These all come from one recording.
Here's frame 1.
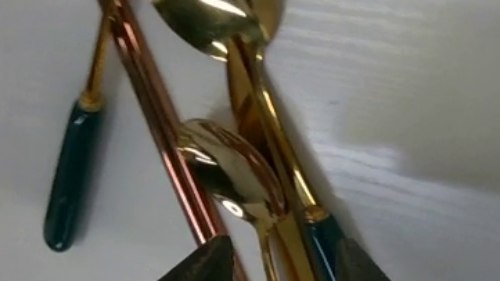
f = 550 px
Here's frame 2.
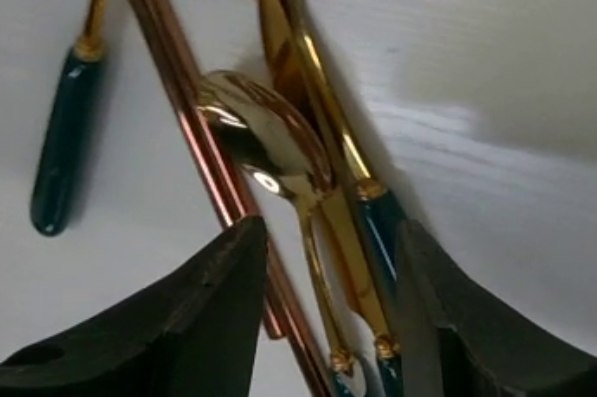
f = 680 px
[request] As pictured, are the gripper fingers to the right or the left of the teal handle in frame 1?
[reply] right
